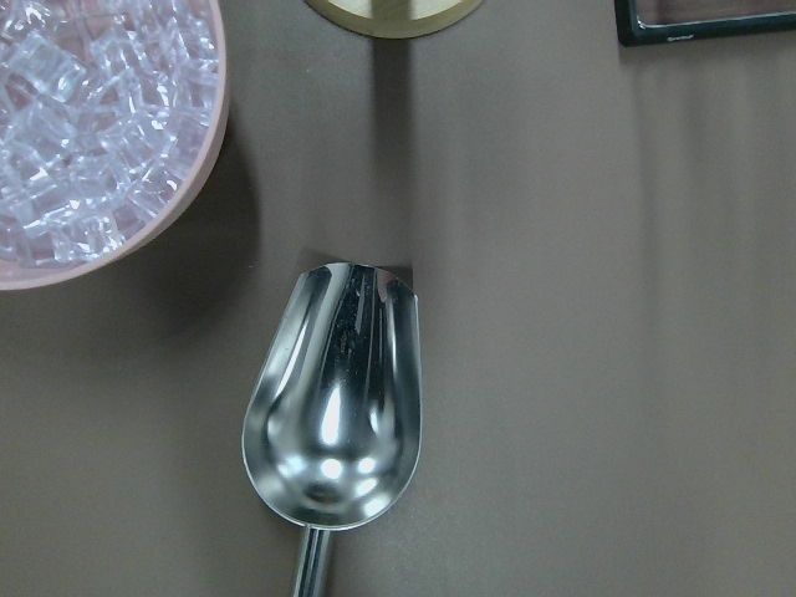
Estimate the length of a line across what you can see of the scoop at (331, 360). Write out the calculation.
Actual size ≈ 14.9 cm
Edges: (331, 264), (331, 532)
Size in the image = 532 − 264 = 268 px
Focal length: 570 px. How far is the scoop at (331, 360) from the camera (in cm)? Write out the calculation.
Depth = focal length × actual size ÷ size in the image = 570 × 14.9 ÷ 268 = 31.7 cm
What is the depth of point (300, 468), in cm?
32.1
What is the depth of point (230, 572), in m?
0.354
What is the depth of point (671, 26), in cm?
35.3
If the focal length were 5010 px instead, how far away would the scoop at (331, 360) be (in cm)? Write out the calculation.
Depth = focal length × actual size ÷ size in the image = 5010 × 14.9 ÷ 268 = 278.5 cm
